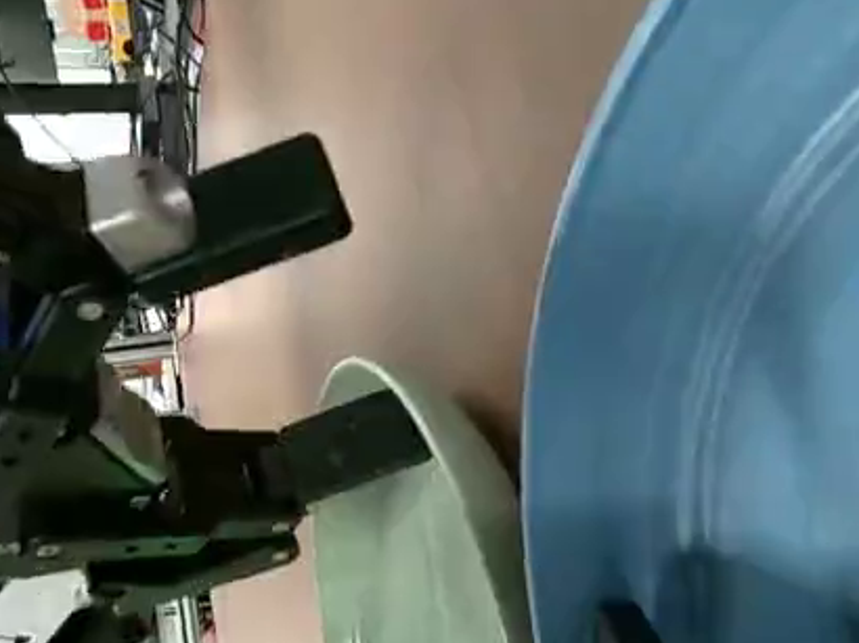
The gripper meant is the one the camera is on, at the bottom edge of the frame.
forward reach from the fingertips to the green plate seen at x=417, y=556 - 4.6in
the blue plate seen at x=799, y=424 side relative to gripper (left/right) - Right
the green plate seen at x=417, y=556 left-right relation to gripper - Right
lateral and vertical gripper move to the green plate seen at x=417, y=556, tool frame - Right: 0.4in, down: 1.4in
